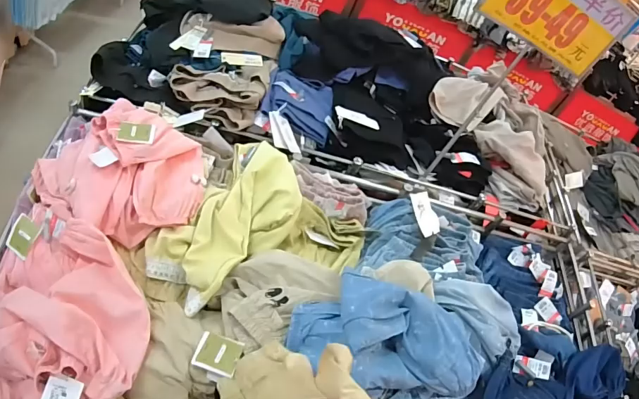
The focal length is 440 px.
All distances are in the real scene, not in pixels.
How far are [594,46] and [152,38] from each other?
1.159 metres

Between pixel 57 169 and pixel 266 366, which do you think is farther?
pixel 57 169

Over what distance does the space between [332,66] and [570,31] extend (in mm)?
734

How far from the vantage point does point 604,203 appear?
148.5 cm

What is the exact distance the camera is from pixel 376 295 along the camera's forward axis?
683 millimetres

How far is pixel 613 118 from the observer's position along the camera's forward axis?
2642 millimetres

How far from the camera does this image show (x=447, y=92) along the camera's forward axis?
1.351 m

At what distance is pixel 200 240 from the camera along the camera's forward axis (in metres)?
0.812

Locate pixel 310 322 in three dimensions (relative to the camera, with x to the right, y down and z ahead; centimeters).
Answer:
(-1.8, 19.8, 68.2)

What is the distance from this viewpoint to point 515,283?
3.576 feet

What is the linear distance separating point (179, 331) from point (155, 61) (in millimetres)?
772

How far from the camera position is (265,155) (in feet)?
3.247

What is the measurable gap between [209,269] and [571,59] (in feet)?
2.866

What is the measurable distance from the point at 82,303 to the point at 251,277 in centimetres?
32.1

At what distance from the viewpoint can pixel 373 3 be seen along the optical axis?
7.693ft

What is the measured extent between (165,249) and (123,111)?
0.316 m

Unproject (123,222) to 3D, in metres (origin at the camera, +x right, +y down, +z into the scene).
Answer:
(-0.381, 0.037, 0.777)

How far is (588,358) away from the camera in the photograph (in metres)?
0.891

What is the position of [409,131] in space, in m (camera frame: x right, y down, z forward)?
(0.262, -0.203, 1.252)
